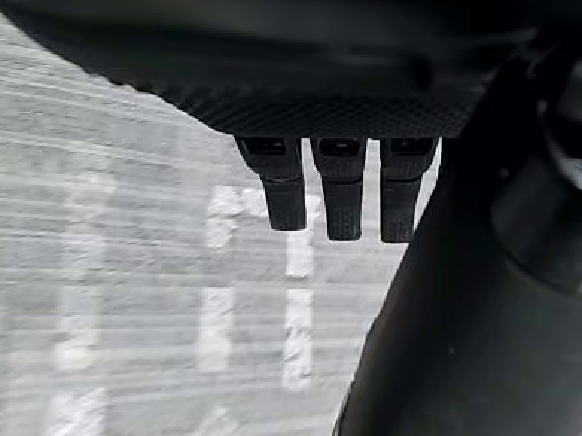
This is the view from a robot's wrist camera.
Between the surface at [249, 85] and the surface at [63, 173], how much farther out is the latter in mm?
543 mm.
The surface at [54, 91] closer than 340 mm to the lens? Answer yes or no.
No.
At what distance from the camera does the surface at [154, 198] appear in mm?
632 mm.
